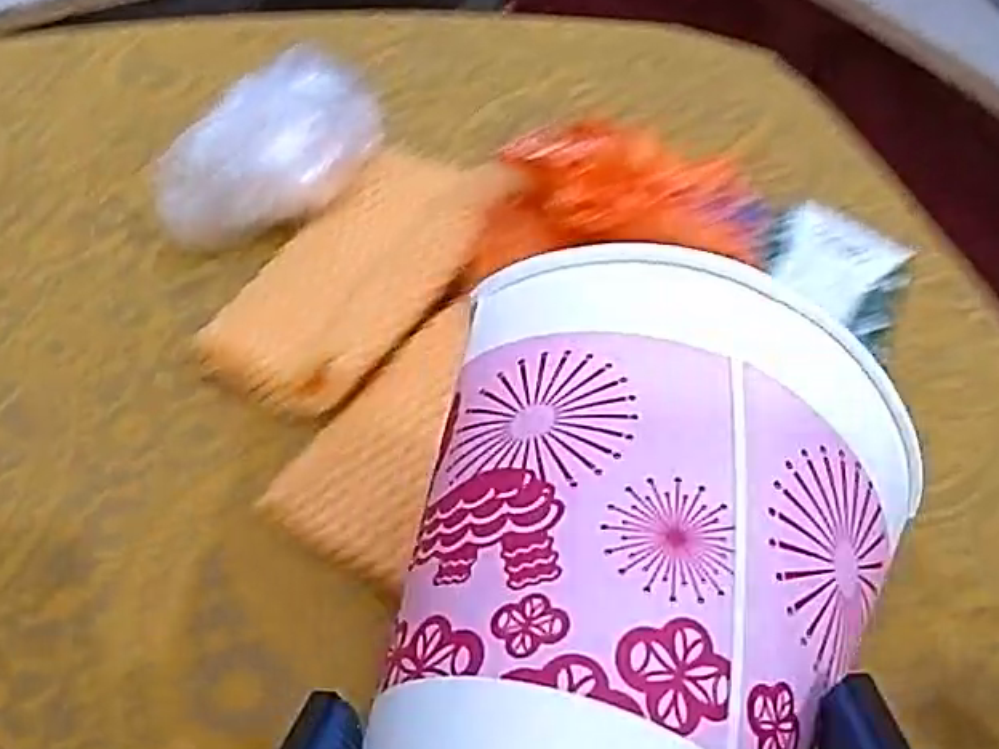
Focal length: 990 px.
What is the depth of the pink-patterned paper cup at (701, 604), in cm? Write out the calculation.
True size ≈ 5.7 cm
Edges: (420, 534), (858, 643)
Apparent size = √((858 - 420)² + (643 - 534)²) = 451 px
Depth = focal length · true size / apparent size = 990 · 5.7 / 451 = 12.5 cm
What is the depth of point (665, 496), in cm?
11.5
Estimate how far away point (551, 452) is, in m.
0.119
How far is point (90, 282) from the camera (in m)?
0.293
